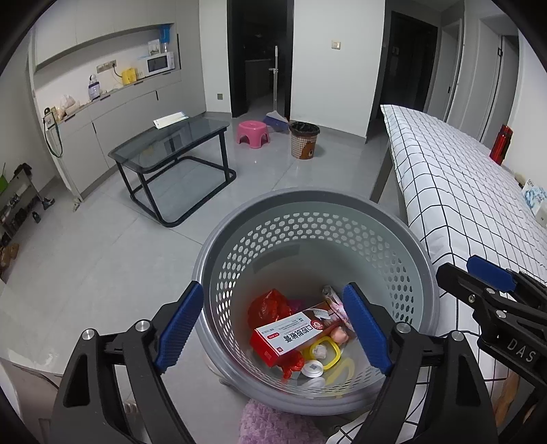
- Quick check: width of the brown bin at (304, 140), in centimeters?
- My estimate is 21.6 cm.
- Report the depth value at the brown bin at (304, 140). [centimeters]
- Somewhere near 157.9 cm.
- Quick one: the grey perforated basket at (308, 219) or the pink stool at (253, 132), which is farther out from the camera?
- That's the pink stool.
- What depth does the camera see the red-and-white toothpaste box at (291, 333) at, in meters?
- Depth: 0.275 m.
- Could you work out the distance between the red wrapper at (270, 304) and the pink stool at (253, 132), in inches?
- Somewhere around 69.3 in.
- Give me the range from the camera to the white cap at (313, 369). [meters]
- I'd say 0.305 m.
